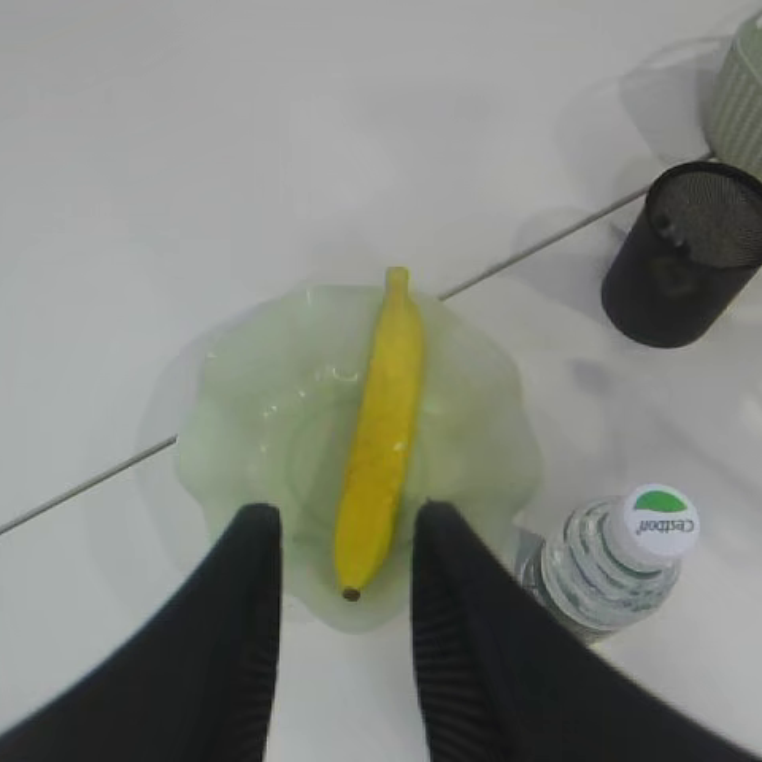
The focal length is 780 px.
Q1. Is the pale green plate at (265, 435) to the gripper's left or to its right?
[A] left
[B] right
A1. A

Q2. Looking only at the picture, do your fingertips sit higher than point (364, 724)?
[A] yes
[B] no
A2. A

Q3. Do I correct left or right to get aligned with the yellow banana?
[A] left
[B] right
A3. B

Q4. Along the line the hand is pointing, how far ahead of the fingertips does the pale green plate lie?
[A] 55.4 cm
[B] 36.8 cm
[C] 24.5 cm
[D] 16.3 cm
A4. B

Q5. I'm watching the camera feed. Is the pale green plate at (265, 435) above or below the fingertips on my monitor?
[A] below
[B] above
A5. B

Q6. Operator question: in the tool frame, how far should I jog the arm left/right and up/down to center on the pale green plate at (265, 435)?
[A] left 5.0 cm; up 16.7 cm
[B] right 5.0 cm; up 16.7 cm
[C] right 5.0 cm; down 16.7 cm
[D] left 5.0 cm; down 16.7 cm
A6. D

